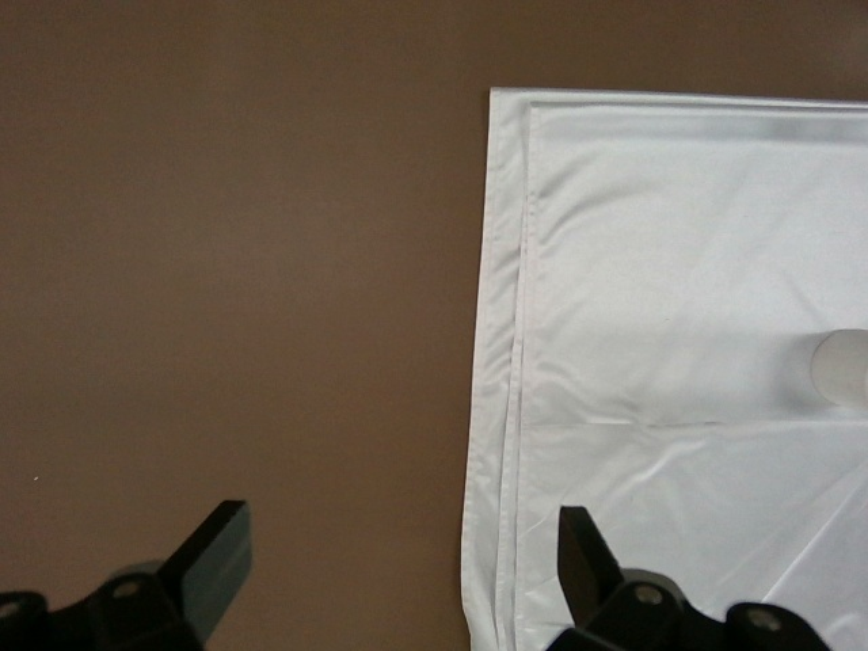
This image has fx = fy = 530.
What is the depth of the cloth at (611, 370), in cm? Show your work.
Actual size ~ 37.9 cm
Edge pixels: (474, 370), (807, 370)
Size in pixels = 807 - 474 = 333 px
Depth = focal length * actual size / size in pixels = 530 * 37.9 / 333 = 60.3 cm
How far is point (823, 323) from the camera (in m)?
0.586
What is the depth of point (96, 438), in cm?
61.0
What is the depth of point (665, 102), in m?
0.562
